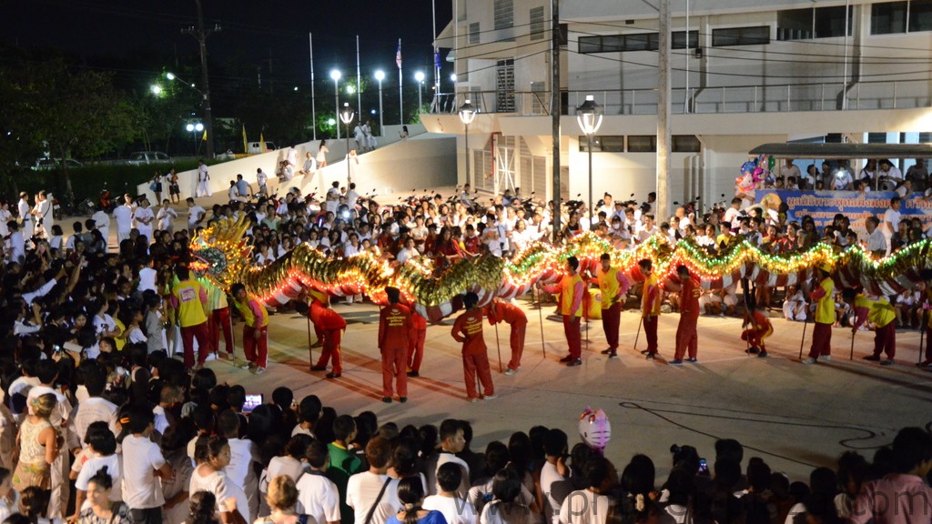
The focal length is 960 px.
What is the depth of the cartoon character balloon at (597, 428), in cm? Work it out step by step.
Opposite edges: (599, 408), (599, 452)
Actual span ≈ 34.7 cm
Span in pixels = 452 - 408 = 44 px
Distance = focal length × actual span / span in pixels = 960 × 34.7 / 44 = 757.1 cm
